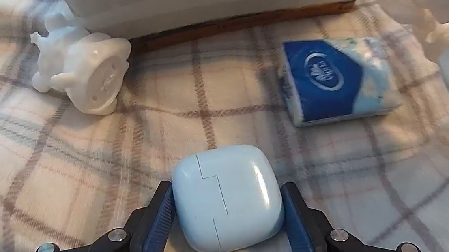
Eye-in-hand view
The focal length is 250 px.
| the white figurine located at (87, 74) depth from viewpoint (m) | 0.12 |
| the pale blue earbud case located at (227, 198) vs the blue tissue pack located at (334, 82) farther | blue tissue pack |
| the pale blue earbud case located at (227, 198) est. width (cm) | 5 |
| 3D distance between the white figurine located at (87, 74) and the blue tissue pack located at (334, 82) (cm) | 14 |
